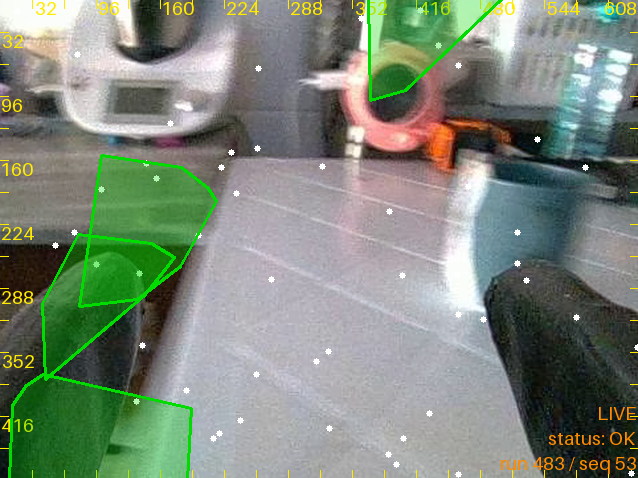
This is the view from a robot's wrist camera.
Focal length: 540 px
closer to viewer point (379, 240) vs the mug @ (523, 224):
the mug @ (523, 224)
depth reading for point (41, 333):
0.068m
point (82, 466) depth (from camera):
0.071m
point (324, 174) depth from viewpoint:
0.757m
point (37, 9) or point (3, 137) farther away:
point (37, 9)
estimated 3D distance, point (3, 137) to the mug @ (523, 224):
0.859m
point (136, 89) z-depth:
0.856m
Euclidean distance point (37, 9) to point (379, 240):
0.898m
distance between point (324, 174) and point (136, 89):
0.355m
